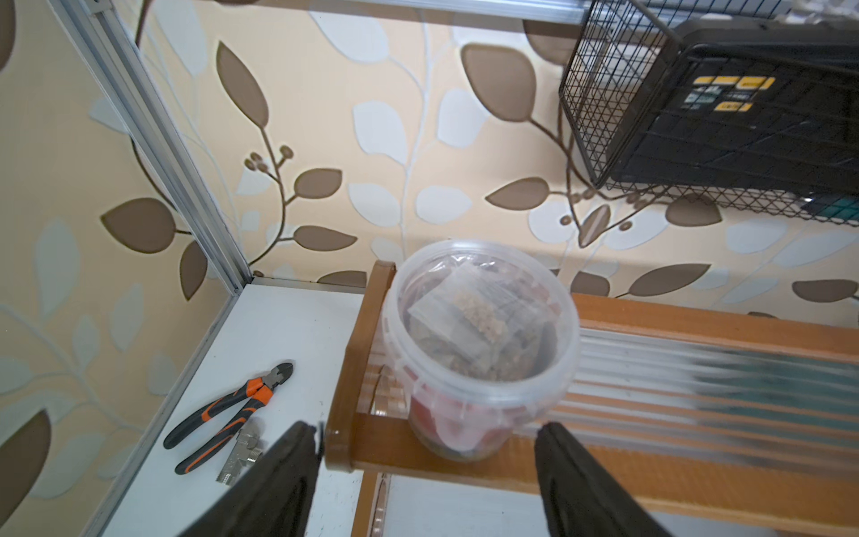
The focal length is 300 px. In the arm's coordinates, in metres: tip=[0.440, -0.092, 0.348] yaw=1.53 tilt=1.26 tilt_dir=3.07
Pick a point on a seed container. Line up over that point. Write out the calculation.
Seed container: pixel (480, 335)
Where the gripper would land: (419, 474)
Offset right in the picture: about 0.017 m
Offset up in the picture: about 0.027 m
Picture right, in the arm's axes = (cos(yaw), sin(yaw)) = (cos(1.53), sin(1.53)) = (0.041, 0.999)
Picture up, in the arm's axes = (-sin(yaw), cos(yaw)) = (-0.999, 0.041)
Move = offset right * picture right + offset up * picture up = 0.017 * (0.041, 0.999) + 0.027 * (-0.999, 0.041) = (-0.026, 0.018) m
Target = tip + move = (0.440, -0.092) + (-0.026, 0.018) = (0.414, -0.074) m
Length of the move = sqrt((-0.026)^2 + 0.018^2) = 0.032 m
Already lined up (within 0.02 m)? 0.032 >= 0.02, so no
